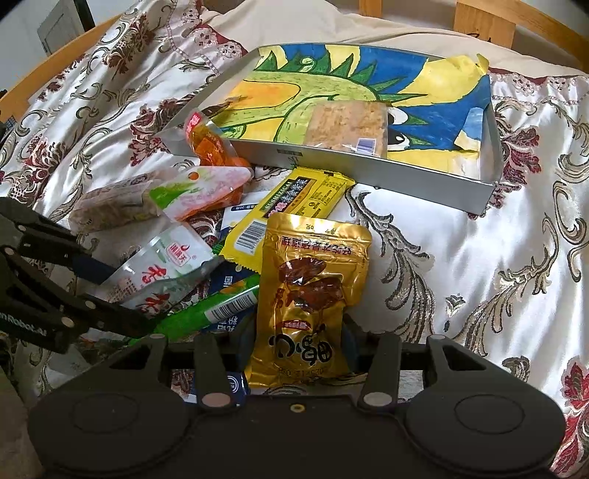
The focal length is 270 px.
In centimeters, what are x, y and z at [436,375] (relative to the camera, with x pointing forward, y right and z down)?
(6.3, 3.8, 3.3)

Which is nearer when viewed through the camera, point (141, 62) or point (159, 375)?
point (159, 375)

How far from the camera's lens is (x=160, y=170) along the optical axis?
228mm

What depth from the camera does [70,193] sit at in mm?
258

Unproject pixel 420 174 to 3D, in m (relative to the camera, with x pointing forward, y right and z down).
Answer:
(0.182, 0.090, -0.059)

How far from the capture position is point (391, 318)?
16.6 centimetres

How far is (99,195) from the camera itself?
0.744ft

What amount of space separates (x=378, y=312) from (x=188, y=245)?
14.5 centimetres

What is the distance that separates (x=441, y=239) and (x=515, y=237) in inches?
2.72

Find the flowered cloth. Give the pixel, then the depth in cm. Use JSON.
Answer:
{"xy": [497, 265], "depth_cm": 16.1}

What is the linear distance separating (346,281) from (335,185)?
97 millimetres

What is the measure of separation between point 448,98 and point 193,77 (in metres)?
0.389

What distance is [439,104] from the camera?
10.29 inches

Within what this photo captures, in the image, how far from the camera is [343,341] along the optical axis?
12.3 cm

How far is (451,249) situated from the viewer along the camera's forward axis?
176mm

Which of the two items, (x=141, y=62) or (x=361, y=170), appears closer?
(x=361, y=170)

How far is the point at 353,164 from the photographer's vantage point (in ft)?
0.672

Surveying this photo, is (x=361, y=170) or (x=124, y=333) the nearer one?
(x=124, y=333)

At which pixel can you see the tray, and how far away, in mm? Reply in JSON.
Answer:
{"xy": [423, 181], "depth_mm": 186}
